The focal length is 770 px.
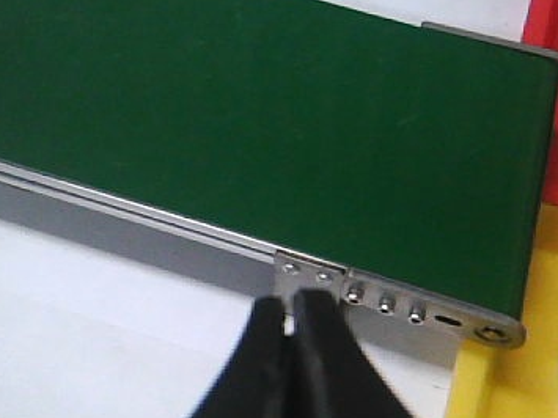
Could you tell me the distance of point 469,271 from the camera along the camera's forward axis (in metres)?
0.343

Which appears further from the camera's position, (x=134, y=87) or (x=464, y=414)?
(x=134, y=87)

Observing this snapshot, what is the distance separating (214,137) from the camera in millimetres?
375

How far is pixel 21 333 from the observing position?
15.74 inches

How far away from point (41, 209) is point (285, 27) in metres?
0.169

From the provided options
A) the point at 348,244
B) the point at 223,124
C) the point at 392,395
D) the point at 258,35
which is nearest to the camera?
the point at 392,395

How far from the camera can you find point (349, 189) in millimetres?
362

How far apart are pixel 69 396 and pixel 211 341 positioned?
72mm

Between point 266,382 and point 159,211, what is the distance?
0.274 meters

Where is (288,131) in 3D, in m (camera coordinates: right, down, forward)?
(0.005, -0.038, 0.377)

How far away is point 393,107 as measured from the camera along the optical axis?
38.4 centimetres

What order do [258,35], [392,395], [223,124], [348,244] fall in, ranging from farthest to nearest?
[258,35]
[223,124]
[348,244]
[392,395]

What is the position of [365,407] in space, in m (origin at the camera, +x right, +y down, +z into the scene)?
(0.009, 0.021, 0.083)

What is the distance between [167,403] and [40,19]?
209 mm

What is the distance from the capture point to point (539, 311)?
40.3 centimetres

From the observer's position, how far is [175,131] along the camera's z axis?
376mm

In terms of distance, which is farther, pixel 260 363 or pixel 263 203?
pixel 263 203

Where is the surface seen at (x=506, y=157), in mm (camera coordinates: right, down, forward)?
(109, -25, 370)

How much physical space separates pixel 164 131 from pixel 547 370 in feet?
0.727

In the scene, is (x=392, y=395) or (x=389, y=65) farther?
(x=389, y=65)

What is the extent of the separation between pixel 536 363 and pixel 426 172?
11.2 cm

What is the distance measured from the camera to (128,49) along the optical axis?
0.400 m

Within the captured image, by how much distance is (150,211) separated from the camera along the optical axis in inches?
14.04
